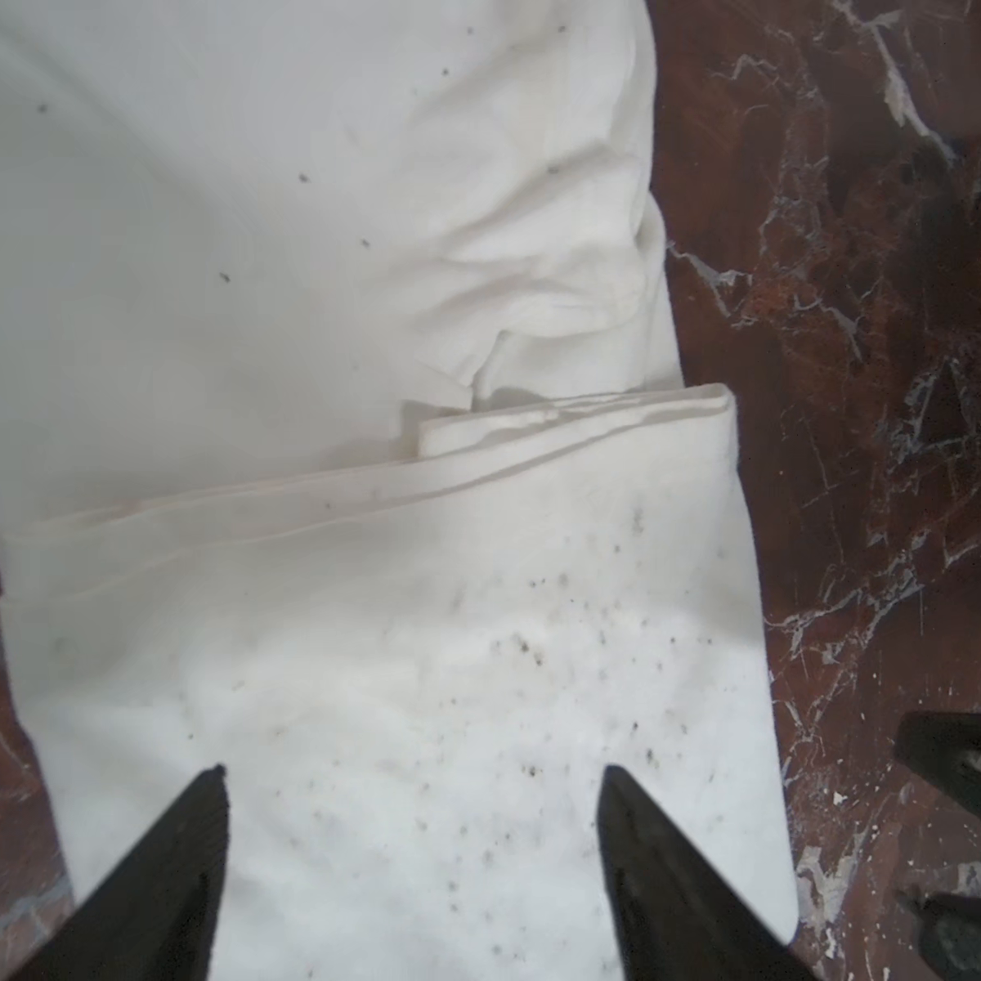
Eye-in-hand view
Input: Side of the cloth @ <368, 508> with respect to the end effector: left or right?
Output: Left
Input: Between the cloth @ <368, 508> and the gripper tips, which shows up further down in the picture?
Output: The gripper tips
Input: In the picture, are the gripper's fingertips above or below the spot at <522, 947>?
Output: Above
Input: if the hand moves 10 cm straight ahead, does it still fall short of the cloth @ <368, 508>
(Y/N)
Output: N
